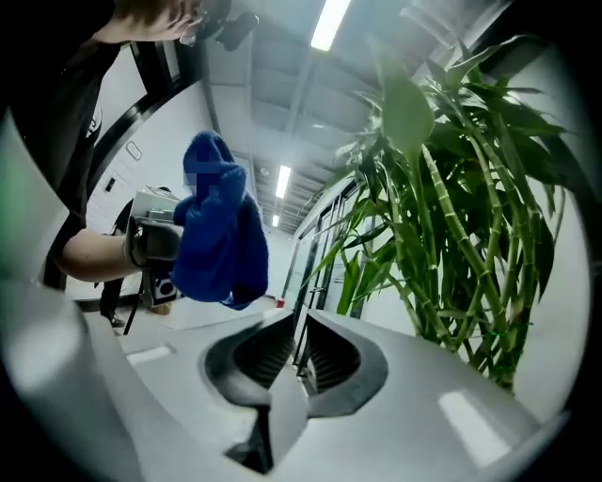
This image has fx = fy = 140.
what depth is pixel column 301, row 118 at
(A) 3.5 m
(B) 14.0 m
(C) 7.0 m
(D) 1.8 m
Answer:
D
Compare the depth of pixel column 285, row 168 and the cloth @ column 221, row 236. Which is farther?
(A) pixel column 285, row 168
(B) the cloth @ column 221, row 236
Answer:
A
Relative to the camera, is pixel column 291, row 158 nearer than pixel column 340, row 128?
(A) Yes
(B) No
Answer:
B
what is distance of pixel column 308, row 271 to the camera
(A) 1.3 m
(B) 2.6 m
(C) 0.7 m
Answer:
B
How distant is pixel column 257, row 114 from the cloth @ column 221, row 236?
(A) 2.8 m
(B) 11.0 m
(C) 1.4 m
(D) 5.5 m
Answer:
A
What's the distance from my viewpoint to pixel column 257, row 114?
(A) 1.8 m
(B) 0.9 m
Answer:
A
